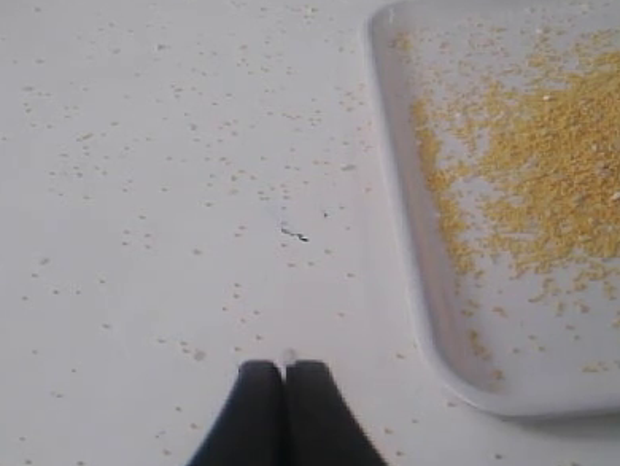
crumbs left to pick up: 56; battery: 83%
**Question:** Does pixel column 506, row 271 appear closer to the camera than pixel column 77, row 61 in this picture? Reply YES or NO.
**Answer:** YES

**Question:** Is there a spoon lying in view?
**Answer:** No, there is no spoon in view.

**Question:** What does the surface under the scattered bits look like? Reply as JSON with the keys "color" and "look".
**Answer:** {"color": "white", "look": "smooth and flat"}

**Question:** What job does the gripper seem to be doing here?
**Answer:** Possibly cleaning up spilled crumbs

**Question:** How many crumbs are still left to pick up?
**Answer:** There are 56 crumbs left to pick up.

